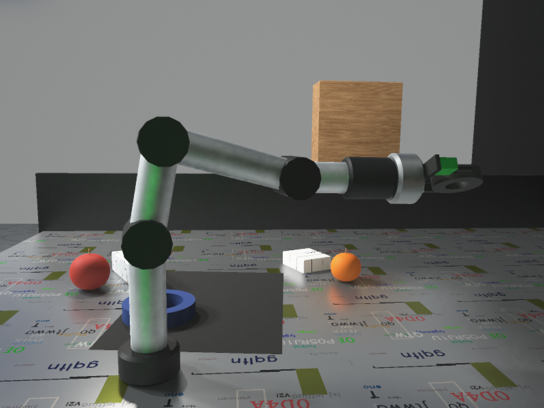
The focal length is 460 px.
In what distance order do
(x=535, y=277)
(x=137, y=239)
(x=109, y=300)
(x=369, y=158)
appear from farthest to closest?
(x=535, y=277), (x=109, y=300), (x=369, y=158), (x=137, y=239)

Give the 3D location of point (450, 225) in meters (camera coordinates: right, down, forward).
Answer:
(0.581, 0.070, 1.507)

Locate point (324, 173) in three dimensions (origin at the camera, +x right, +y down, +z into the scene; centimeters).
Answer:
(6.7, -4.0, 60.1)

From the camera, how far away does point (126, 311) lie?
0.700 meters

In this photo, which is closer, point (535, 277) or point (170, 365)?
point (170, 365)

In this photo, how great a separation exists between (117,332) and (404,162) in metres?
0.472

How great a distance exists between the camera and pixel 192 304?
28.63 inches

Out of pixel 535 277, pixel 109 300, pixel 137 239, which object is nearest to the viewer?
pixel 137 239

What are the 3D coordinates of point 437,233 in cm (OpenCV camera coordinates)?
(50.9, 9.1, 142.3)

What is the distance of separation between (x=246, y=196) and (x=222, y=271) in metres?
0.474

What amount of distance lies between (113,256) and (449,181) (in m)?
0.685

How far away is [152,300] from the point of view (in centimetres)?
53.0

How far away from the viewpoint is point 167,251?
518mm

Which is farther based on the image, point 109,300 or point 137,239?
point 109,300

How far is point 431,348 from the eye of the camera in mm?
636

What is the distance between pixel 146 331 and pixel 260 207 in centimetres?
92.5

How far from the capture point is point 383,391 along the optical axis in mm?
526

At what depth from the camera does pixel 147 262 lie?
51.3 centimetres

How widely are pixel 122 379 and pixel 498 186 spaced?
53.30 inches

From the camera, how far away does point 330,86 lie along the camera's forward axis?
77.34 inches

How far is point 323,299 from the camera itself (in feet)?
2.707

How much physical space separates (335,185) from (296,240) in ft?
2.328

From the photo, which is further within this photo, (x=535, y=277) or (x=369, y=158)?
(x=535, y=277)
